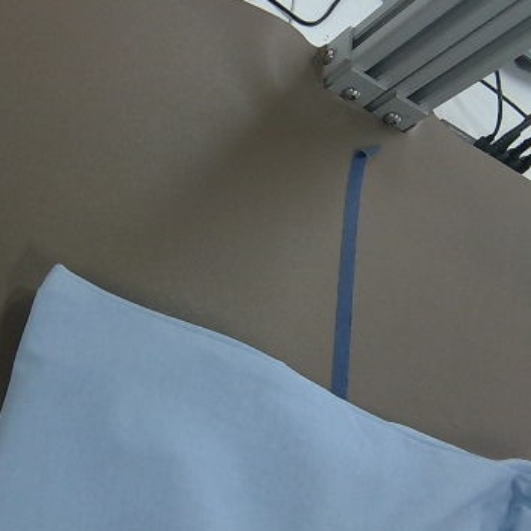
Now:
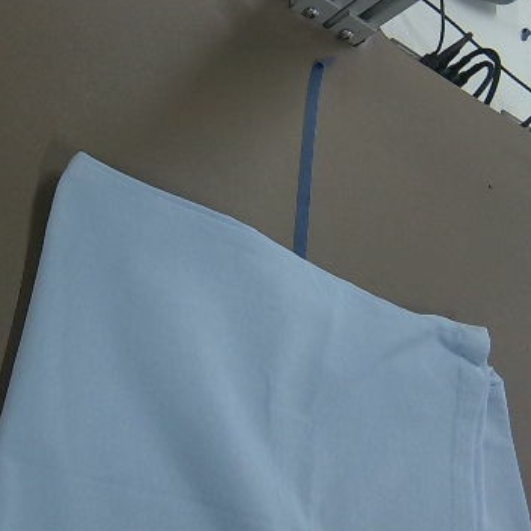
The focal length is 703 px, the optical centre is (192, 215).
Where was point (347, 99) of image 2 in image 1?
[394, 193]
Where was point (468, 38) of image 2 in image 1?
[530, 121]
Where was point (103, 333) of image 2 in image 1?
[78, 509]
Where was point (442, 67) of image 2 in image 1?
[500, 151]
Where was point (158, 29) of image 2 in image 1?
[166, 113]
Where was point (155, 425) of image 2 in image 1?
out of view
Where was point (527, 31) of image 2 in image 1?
out of view
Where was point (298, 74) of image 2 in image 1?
[336, 165]
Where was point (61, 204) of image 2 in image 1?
[31, 335]
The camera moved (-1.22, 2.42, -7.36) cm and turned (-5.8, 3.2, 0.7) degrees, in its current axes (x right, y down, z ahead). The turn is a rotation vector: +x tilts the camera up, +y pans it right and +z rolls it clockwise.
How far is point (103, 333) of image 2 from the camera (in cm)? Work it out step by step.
Match in image 1: (78, 509)
Lens distortion: small
Without the rotation = (78, 509) rotated by (5.8, -3.2, -0.7) degrees = (45, 433)
Parallax in y = 433 - 333 = 100 px
Pixels from centre = 433 - 215 = 218 px
Depth = (focal length × move down - pixels from centre × move ahead) / parallax = (703 × 2.42 - 218 × (-7.36)) / 100 = (1701.26 - (-1604.48)) / 100 = 3305.74 / 100 = 33.1 cm
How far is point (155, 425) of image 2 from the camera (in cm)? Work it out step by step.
Match in image 1: out of view, so can't triangulate
Depth ≈ 33.5 cm
